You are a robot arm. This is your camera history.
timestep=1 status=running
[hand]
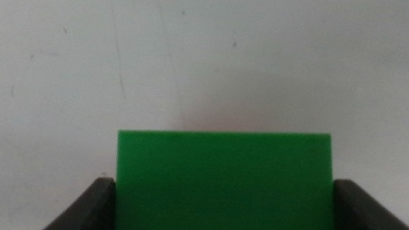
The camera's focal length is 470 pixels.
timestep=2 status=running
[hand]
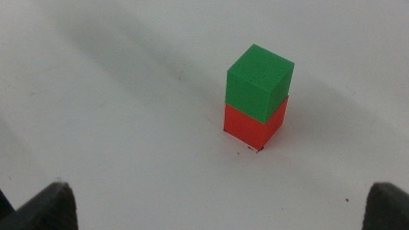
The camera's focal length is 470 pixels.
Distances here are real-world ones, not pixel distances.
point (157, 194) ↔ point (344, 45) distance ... 13.3 inches.
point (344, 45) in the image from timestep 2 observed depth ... 25.4 inches.
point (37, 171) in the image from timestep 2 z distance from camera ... 19.7 inches.
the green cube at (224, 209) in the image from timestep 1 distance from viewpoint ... 4.1 inches.
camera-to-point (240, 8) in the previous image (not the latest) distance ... 9.0 inches.
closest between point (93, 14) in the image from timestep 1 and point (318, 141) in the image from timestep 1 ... Point (318, 141) in the image from timestep 1.
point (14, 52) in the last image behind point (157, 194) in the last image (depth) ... 5.0 inches.
